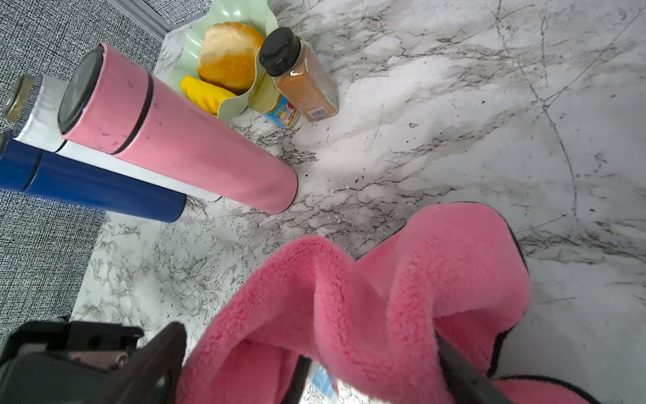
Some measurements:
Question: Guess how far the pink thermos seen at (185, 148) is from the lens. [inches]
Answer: 7.7 in.

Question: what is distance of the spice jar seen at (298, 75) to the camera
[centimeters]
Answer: 25.7 cm.

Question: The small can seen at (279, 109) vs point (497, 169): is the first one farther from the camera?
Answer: Yes.

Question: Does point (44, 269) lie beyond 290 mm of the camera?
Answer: Yes.

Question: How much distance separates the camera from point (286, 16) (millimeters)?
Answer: 421 mm.

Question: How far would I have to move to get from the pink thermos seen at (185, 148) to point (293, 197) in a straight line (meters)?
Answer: 0.149 m.

